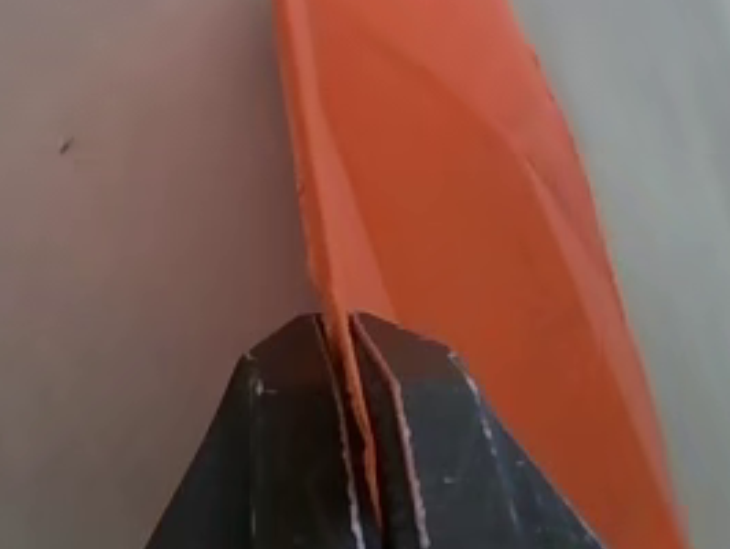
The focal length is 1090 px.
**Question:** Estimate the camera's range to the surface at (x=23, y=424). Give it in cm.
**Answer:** 9.0

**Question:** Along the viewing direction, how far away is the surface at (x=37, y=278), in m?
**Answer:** 0.096

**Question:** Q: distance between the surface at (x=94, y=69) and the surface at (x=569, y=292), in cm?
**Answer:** 7.2

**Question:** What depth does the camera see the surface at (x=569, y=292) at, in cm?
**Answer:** 14.9

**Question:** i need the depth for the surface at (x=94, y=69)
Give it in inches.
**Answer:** 4.3

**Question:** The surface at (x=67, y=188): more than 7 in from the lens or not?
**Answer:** no

